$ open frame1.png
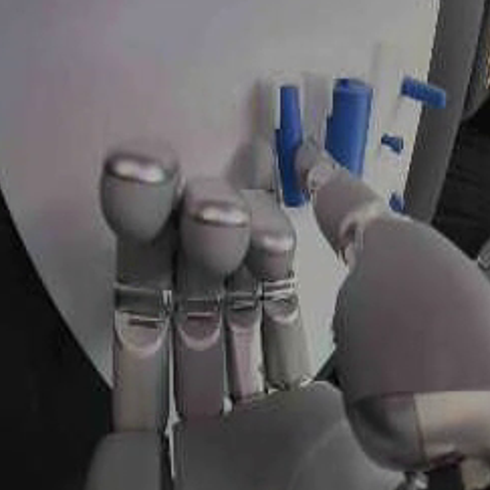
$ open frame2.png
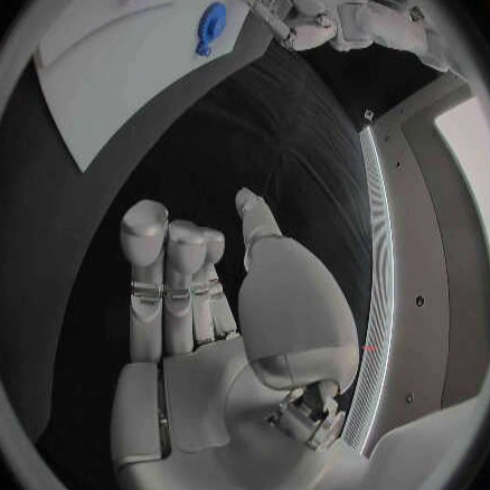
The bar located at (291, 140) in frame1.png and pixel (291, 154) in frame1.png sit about 0.6 cm from each other.
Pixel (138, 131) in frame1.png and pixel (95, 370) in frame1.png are 9.6 cm apart.
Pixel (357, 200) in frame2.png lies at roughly 143.0 cm from the camera.
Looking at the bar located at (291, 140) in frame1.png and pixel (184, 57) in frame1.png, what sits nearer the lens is pixel (184, 57) in frame1.png.
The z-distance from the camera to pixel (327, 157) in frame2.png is 119.4 cm.
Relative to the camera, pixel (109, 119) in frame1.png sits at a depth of 9.0 cm.
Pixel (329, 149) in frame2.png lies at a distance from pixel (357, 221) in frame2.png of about 65.6 cm.
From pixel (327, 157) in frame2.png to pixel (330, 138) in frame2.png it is 36.2 cm.
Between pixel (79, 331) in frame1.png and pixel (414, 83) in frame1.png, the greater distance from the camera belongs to pixel (414, 83) in frame1.png.
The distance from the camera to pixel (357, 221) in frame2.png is 132.9 cm.
